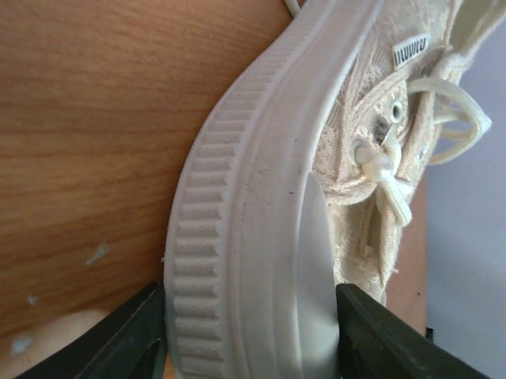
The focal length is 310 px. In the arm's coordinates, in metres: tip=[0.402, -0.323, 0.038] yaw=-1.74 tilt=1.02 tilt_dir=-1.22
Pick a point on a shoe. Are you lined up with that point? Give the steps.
Shoe: at (308, 158)
Going straight down, the gripper lands at: (252, 302)
Offset right in the picture: about -0.002 m
Offset up in the picture: about 0.042 m
Picture right, in the arm's axes = (cos(yaw), sin(yaw)) = (cos(-1.74), sin(-1.74)) = (-0.168, -0.986)
Picture up, in the arm's axes = (-sin(yaw), cos(yaw)) = (0.986, -0.168)
Move = offset right * picture right + offset up * picture up = -0.002 * (-0.168, -0.986) + 0.042 * (0.986, -0.168) = (0.042, -0.005) m
New position = tip + move = (0.402, -0.323) + (0.042, -0.005) = (0.444, -0.328) m
Length of the move = sqrt(0.042^2 + (-0.005)^2) = 0.042 m
Lined up (within 0.02 m)? 0.042 >= 0.02, so no
